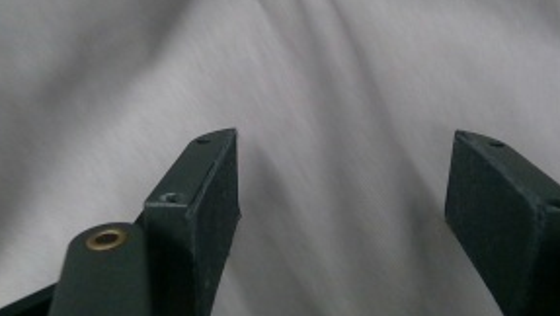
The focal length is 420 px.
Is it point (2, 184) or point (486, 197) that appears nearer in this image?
point (486, 197)

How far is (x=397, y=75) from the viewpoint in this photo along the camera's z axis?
0.410 feet

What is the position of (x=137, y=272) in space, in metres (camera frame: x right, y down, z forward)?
(-0.020, 0.016, 0.061)

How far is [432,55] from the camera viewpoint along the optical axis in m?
0.126

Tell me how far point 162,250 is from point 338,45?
3.28 inches

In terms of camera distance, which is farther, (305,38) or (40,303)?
(305,38)

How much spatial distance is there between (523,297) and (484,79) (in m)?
0.073

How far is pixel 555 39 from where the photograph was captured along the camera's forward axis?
12.5 cm

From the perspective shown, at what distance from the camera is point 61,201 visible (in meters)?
0.129

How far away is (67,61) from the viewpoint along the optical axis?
0.438 ft

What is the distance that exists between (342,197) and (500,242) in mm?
48

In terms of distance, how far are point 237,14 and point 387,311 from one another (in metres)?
0.101

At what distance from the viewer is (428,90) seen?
0.404 feet

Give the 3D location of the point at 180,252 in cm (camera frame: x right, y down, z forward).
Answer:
(-1.6, 1.5, 7.1)

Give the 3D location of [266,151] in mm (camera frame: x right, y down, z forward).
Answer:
(-4, -2, 119)

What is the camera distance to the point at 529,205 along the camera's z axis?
6.8cm

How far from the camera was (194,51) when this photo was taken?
5.36 inches

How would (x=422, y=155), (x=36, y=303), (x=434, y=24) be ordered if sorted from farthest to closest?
1. (x=434, y=24)
2. (x=422, y=155)
3. (x=36, y=303)

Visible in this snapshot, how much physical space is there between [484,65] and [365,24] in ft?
0.126

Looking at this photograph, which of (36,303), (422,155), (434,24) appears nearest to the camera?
(36,303)

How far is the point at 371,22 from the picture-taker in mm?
130

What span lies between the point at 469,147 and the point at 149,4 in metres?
0.107

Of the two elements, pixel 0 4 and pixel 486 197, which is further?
pixel 0 4
